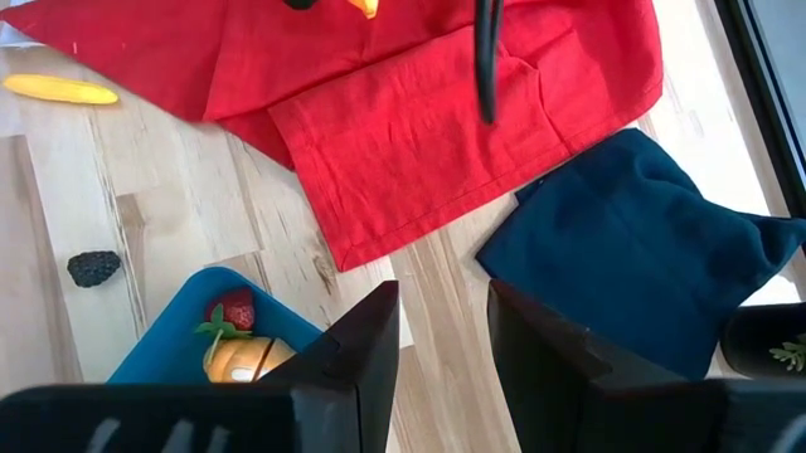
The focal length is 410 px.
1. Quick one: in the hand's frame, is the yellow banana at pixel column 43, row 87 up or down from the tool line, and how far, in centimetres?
up 4.9 cm
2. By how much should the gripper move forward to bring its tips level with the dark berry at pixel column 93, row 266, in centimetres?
~13.9 cm
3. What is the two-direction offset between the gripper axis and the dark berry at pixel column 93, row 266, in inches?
left 8.5 in, down 2.3 in
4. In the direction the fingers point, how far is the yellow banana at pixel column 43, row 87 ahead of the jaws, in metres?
~0.194 m
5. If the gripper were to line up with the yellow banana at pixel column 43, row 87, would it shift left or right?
left
